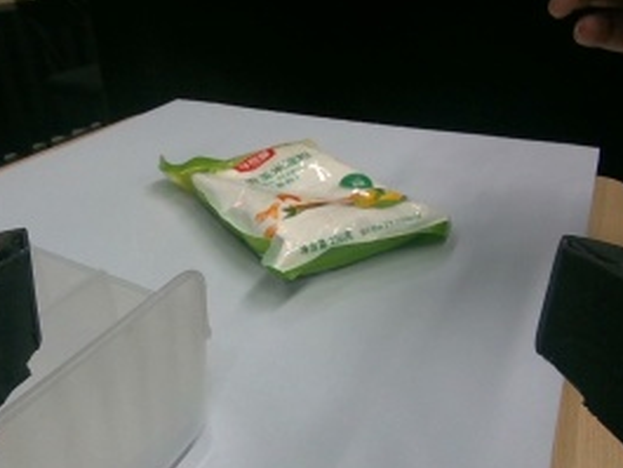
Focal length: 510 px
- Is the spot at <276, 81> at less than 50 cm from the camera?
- No.
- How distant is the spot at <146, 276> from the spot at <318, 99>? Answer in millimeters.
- 739 mm.
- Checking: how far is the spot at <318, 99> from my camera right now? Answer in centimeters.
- 99.4 cm.
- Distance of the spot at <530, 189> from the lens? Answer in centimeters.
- 44.4 cm.
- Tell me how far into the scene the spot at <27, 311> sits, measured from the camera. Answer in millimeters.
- 79 mm.
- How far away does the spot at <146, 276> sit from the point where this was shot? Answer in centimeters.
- 32.3 cm.
